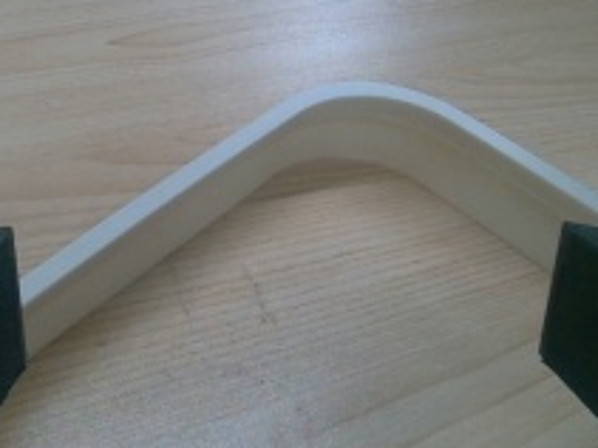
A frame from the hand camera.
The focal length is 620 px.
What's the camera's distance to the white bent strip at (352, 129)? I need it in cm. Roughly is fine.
20 cm
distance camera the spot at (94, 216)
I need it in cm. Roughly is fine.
18 cm
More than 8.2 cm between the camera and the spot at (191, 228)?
yes
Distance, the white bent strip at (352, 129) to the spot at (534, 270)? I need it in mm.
71 mm
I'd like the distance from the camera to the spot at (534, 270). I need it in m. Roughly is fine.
0.20 m
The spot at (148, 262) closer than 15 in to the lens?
yes
